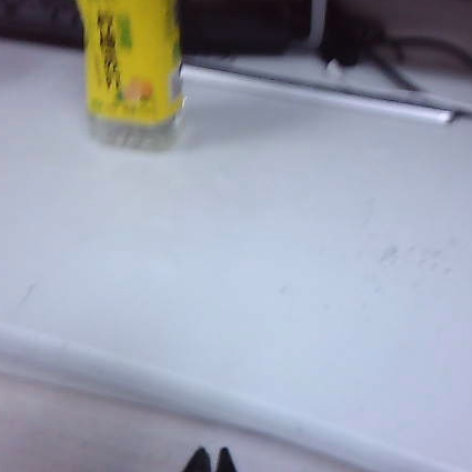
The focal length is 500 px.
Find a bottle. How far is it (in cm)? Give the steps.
Location: (131, 31)
Opposite edges: (85, 73), (180, 67)
Span in pixels = √((180 - 85)² + (73 - 67)²) = 95 px
Real span ≈ 5.6 cm
Distance = focal length · real span / span in pixels = 500 · 5.6 / 95 = 29.5 cm
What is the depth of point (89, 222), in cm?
26.0
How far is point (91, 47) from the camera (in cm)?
28.5
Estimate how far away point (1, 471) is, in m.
0.17
